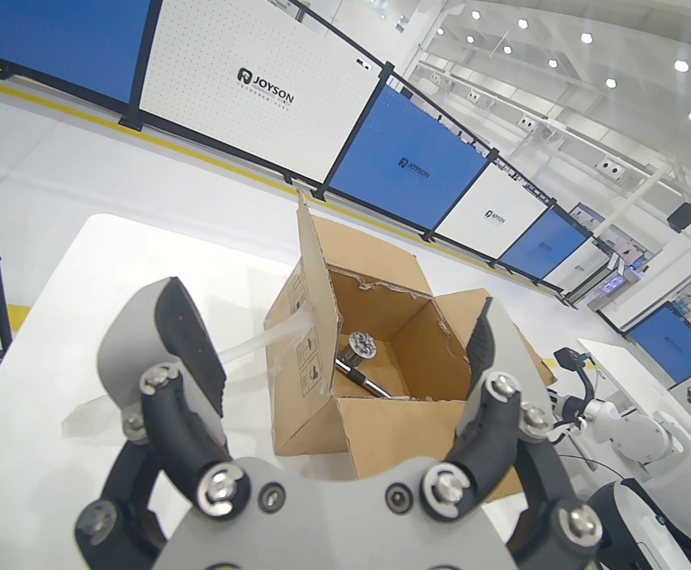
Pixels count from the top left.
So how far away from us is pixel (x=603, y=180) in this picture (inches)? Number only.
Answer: 238.4
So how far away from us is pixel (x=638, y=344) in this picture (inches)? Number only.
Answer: 214.5
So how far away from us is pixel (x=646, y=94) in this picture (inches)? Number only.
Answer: 225.0
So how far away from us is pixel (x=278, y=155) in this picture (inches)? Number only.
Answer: 94.9
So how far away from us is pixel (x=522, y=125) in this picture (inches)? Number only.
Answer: 256.2
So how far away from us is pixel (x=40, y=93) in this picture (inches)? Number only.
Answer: 66.7
